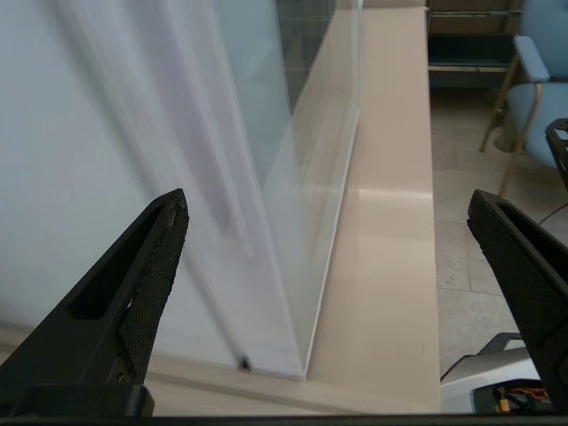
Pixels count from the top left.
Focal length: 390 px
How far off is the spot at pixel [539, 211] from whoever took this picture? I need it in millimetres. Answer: 1584 mm.
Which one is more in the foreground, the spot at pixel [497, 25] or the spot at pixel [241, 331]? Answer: The spot at pixel [241, 331].
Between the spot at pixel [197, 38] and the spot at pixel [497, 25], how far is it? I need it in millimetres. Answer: 2591 mm.
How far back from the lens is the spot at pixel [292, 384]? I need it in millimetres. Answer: 286 mm.
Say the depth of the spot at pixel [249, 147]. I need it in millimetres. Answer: 136 mm.
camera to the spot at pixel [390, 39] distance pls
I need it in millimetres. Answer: 750 mm.
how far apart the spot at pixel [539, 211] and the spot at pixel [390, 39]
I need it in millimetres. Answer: 1252 mm.
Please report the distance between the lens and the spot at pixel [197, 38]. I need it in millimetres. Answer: 105 mm.
